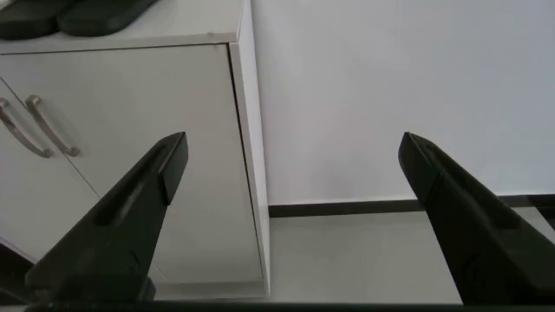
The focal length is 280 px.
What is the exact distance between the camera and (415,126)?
2.020 ft

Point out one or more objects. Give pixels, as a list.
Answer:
- handles (45, 131)

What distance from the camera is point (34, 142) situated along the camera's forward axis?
37.0 centimetres
